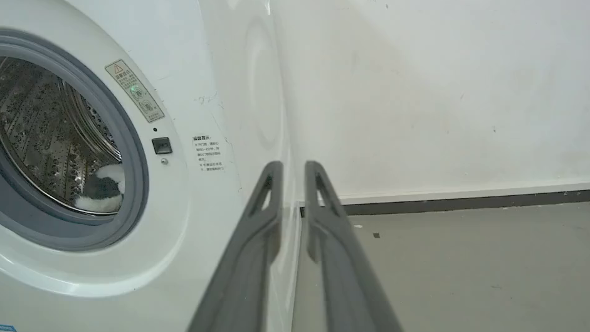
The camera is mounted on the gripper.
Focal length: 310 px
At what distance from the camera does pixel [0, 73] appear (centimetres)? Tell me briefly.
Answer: The range from the camera to pixel [0, 73] is 47.3 centimetres.
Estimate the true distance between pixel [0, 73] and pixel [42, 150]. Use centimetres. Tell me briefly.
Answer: The Euclidean distance from pixel [0, 73] to pixel [42, 150] measures 18.5 centimetres.
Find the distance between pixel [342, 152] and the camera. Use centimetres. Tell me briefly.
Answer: Pixel [342, 152] appears at a camera distance of 91.5 centimetres.
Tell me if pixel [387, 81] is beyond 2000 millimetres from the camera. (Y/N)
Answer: N
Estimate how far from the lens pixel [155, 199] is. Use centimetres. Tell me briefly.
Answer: The range from the camera to pixel [155, 199] is 43.6 centimetres.
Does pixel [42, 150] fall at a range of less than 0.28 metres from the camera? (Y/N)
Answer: N
